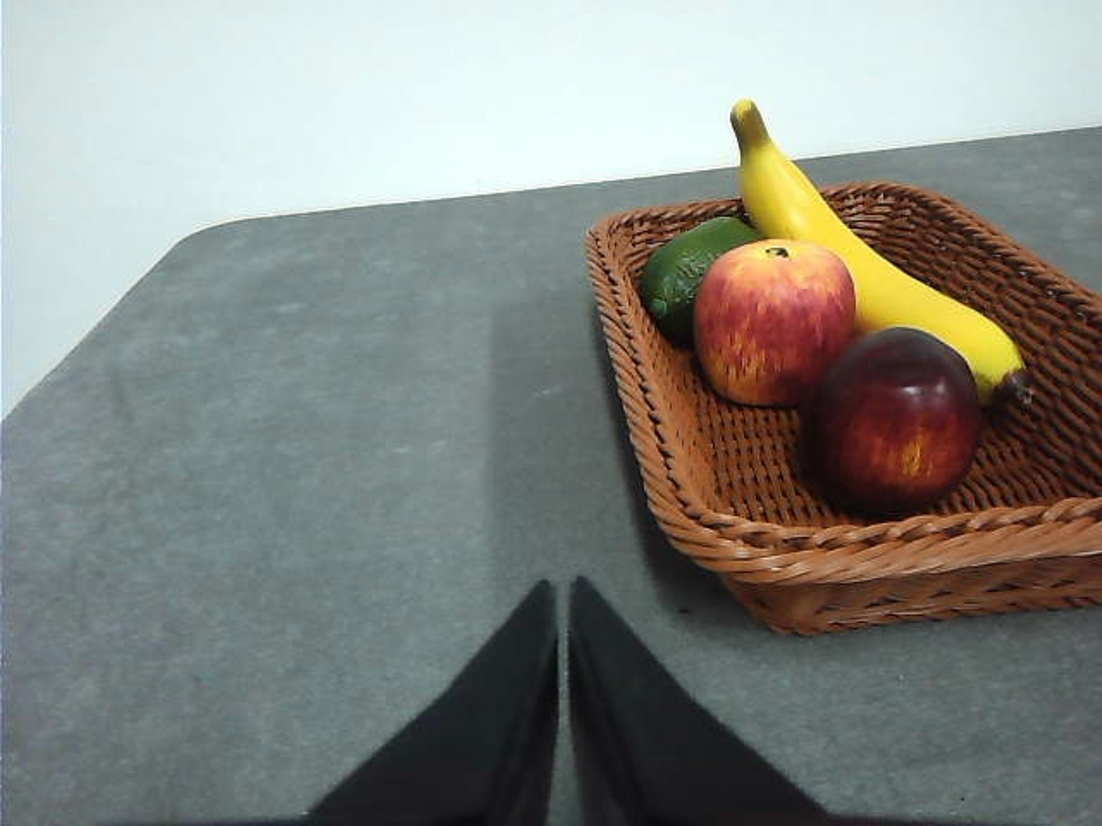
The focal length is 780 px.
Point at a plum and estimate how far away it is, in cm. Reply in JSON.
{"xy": [896, 419], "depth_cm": 26.3}
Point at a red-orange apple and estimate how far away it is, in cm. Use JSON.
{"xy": [773, 317], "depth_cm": 32.1}
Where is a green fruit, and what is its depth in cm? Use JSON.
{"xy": [689, 265], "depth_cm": 38.7}
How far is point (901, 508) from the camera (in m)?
0.28
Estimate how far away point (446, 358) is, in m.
0.45
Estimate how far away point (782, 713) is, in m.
0.24
